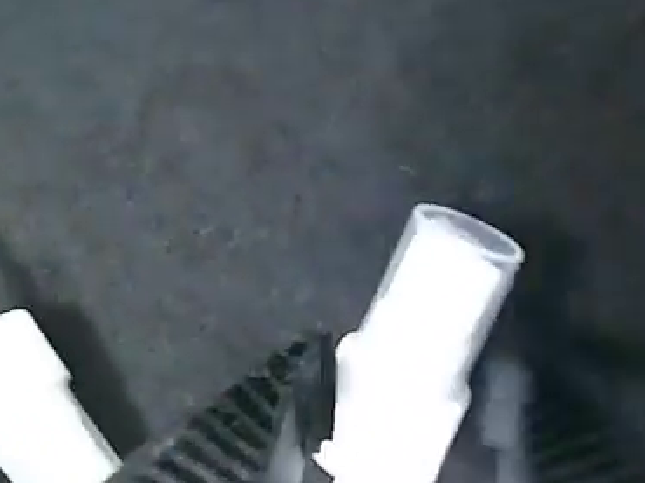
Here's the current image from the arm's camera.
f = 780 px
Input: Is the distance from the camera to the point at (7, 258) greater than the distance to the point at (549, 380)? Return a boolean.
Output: True
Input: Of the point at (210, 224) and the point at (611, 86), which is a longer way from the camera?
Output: The point at (210, 224), it's more distant.
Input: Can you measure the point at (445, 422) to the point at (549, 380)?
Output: Just about 1.8 centimetres.
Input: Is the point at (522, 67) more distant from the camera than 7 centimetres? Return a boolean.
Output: True
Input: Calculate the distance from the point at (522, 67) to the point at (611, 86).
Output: Somewhere around 1.3 centimetres.
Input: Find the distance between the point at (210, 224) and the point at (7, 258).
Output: About 4.8 centimetres.
